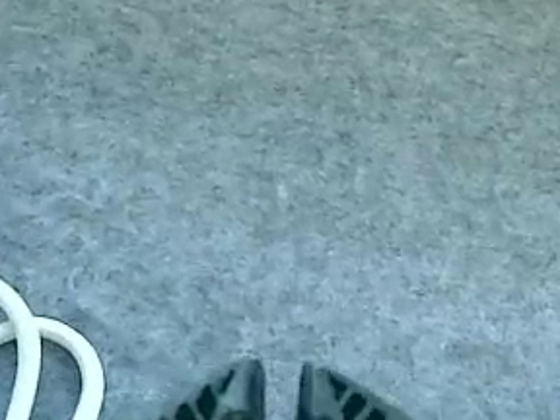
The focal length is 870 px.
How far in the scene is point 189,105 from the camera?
12.54 inches

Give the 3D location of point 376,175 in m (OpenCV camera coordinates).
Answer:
(0.034, -0.012, 0.309)

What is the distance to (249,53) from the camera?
34.1 cm

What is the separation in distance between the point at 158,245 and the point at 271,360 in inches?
2.08

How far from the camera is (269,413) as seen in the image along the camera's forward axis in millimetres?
247

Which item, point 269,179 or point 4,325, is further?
point 269,179

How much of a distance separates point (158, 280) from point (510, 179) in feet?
0.441

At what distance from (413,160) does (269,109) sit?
0.184 ft

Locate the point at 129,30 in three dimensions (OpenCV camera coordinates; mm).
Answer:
(-57, -69, 339)

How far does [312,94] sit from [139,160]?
7.3 centimetres

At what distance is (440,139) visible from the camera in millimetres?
325

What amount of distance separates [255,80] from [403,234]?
0.279 ft

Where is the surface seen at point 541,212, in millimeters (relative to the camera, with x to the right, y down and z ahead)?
(94, 1, 309)

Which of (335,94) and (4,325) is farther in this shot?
(335,94)

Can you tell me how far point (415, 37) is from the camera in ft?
1.184

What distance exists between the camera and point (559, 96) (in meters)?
0.351

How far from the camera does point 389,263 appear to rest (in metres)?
0.285

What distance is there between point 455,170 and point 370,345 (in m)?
0.085

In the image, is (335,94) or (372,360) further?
(335,94)

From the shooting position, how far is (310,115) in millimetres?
324

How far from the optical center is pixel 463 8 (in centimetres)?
37.8
